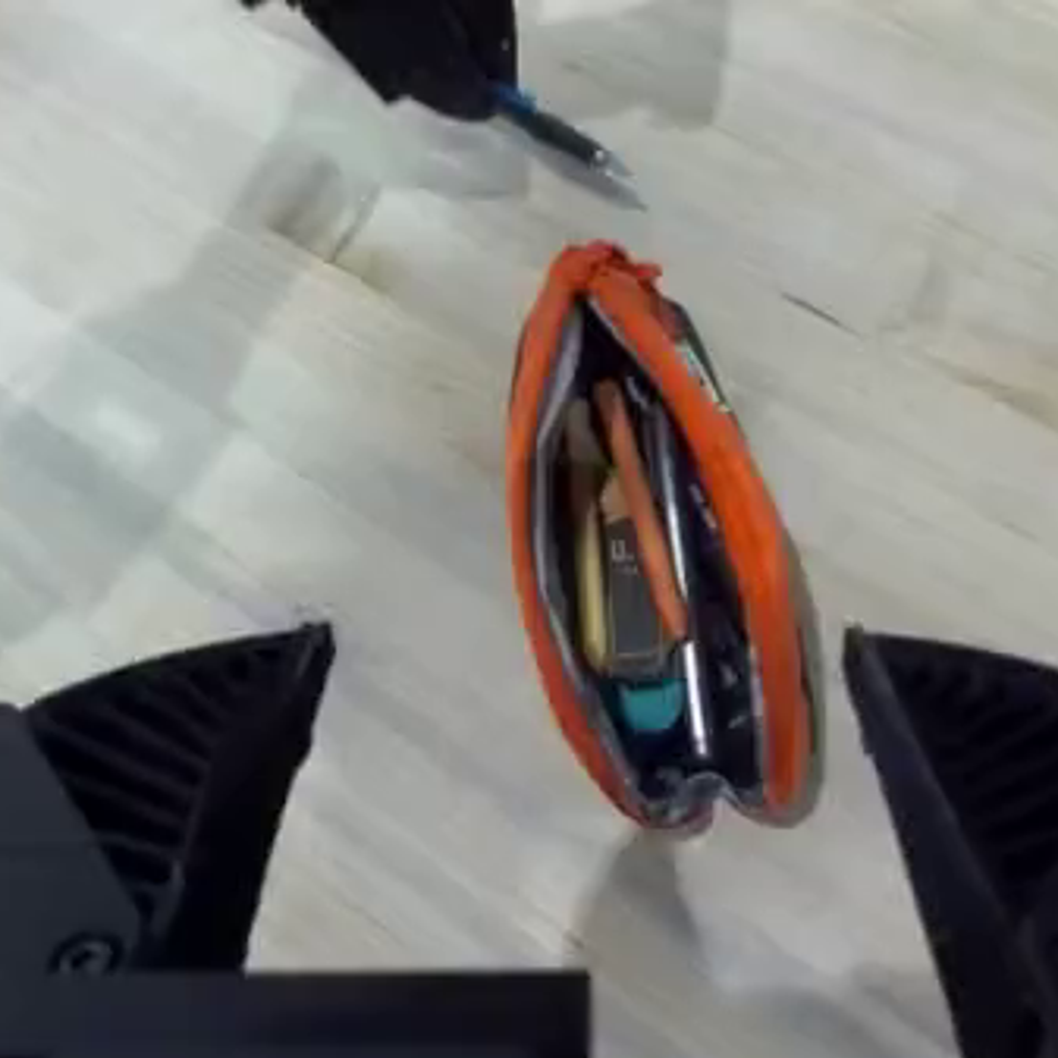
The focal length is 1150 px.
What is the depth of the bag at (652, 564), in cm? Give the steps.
True span ≈ 20.8 cm
Edges: (560, 255), (722, 796)
Span in pixels = √((722 - 560)² + (796 - 255)²) = 565 px
Distance from the camera = focal length × true span / span in pixels = 1150 × 20.8 / 565 = 42.3 cm
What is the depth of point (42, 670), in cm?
51.5
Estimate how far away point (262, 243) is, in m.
0.558
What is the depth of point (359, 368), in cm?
52.9
